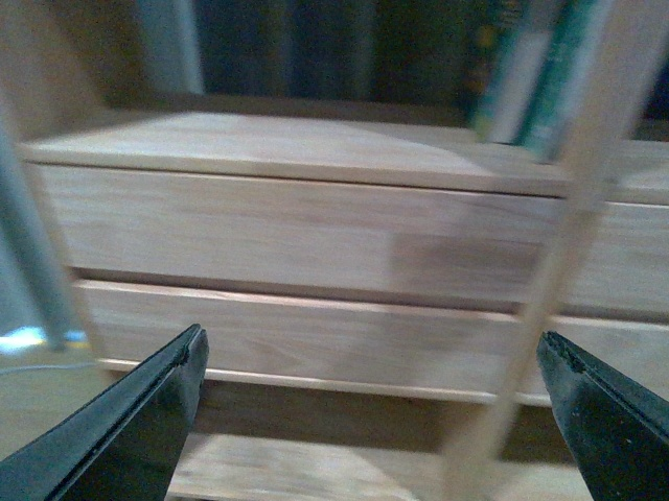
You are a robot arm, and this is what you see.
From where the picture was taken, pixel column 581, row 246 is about 410 mm away.
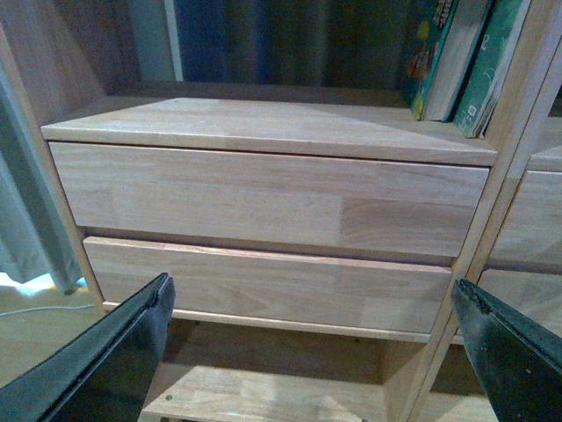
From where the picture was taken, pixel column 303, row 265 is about 505 mm away.
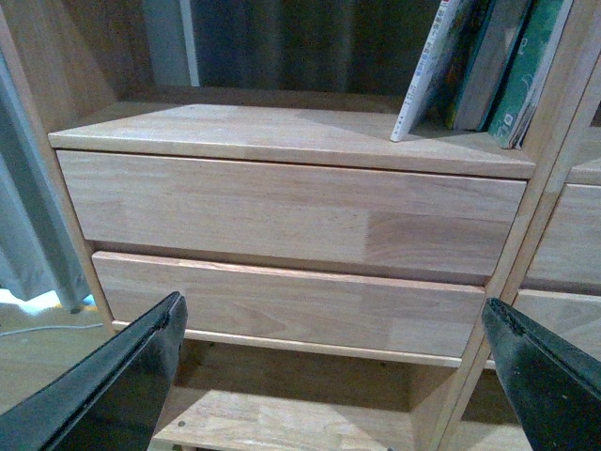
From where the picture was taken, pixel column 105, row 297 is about 574 mm away.
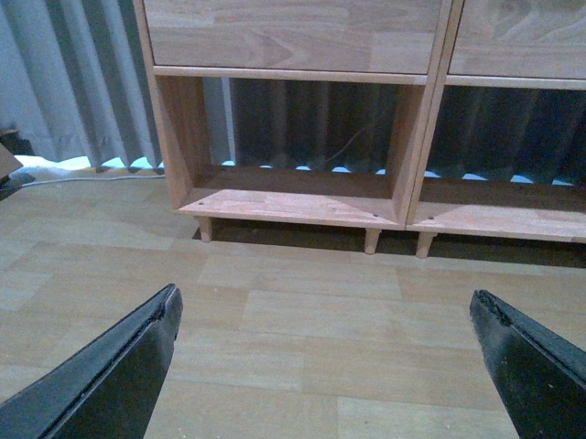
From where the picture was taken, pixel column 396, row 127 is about 998 mm away.
